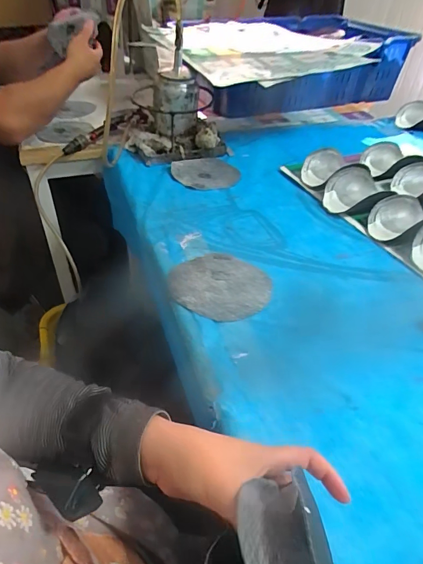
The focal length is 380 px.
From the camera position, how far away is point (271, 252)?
0.651 m

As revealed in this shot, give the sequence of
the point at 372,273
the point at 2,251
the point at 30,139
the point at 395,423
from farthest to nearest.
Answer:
the point at 2,251 → the point at 30,139 → the point at 372,273 → the point at 395,423

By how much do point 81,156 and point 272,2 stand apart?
1.665m

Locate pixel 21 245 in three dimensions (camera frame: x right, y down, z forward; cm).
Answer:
(-52.0, -9.4, 101.6)

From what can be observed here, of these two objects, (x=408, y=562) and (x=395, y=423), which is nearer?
(x=408, y=562)

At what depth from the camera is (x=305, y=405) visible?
0.417 meters

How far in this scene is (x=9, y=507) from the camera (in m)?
0.242

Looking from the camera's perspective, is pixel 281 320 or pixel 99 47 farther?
pixel 99 47

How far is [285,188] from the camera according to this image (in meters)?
0.836

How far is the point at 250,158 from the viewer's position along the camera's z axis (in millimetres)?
948

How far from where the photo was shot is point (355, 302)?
57.4 cm

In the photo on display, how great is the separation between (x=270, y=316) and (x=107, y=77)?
3.725 feet

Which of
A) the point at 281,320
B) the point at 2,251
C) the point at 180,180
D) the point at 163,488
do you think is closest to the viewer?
the point at 163,488

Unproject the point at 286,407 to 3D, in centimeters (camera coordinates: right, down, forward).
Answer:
(8.3, 14.2, 41.4)

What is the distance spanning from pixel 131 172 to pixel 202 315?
47.6cm

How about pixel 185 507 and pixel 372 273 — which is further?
pixel 372 273

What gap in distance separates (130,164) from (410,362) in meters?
0.689

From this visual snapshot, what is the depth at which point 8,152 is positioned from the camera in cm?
85.5

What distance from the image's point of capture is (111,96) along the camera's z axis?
3.852ft

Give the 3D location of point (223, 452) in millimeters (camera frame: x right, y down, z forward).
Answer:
(9, 130, 274)

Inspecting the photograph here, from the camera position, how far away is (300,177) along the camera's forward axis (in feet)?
2.878

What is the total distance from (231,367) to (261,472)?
0.604ft

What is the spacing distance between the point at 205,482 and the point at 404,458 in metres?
0.240
